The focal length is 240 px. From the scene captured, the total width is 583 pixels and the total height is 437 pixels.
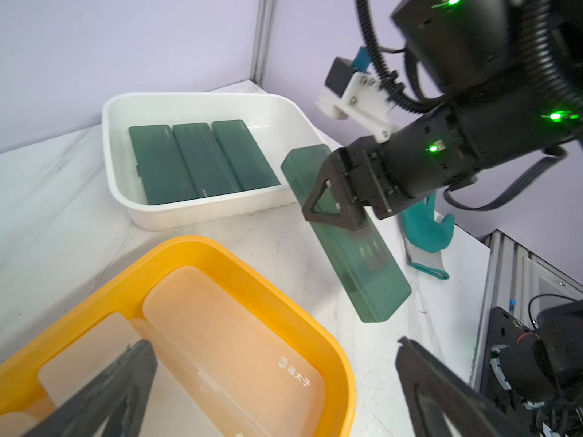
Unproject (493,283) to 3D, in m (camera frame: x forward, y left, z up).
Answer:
(0.480, -0.378, -0.113)

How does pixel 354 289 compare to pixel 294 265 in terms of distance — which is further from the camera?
pixel 294 265

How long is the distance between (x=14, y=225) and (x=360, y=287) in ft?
1.416

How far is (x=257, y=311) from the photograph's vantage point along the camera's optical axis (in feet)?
0.953

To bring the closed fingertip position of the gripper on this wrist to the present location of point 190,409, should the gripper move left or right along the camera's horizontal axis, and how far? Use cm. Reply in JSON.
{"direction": "left", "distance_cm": 8.1}

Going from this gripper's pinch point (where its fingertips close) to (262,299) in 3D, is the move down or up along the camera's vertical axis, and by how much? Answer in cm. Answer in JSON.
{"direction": "down", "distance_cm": 3.8}

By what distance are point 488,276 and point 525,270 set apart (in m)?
0.109

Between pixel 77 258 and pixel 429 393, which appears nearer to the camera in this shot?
pixel 429 393

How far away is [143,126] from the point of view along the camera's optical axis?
16.47 inches

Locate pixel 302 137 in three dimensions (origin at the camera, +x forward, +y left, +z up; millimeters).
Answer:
(517, -22, 161)

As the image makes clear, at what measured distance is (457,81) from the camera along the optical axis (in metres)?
0.151

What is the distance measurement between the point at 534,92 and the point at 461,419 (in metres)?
0.163

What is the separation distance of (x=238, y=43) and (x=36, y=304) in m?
0.650

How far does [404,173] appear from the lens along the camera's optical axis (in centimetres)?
20.4

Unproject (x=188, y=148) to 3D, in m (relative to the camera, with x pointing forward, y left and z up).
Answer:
(0.422, 0.182, 0.115)

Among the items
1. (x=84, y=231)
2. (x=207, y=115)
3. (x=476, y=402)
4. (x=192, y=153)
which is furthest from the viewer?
(x=207, y=115)

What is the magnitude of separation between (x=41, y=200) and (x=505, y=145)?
51.1cm

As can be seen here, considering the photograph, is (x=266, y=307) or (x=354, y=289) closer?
(x=354, y=289)

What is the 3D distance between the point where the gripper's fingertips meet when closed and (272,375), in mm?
196

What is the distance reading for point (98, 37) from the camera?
0.390 m

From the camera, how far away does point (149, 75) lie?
494mm

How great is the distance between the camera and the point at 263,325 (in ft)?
0.941

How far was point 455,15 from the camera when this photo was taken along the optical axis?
13.1 cm

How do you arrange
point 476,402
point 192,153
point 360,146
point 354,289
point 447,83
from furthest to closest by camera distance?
point 192,153 > point 354,289 > point 360,146 > point 447,83 > point 476,402

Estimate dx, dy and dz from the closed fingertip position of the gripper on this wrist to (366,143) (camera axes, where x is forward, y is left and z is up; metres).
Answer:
(0.111, -0.066, 0.108)

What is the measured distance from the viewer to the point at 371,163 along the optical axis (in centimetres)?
20.6

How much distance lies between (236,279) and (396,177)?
198 millimetres
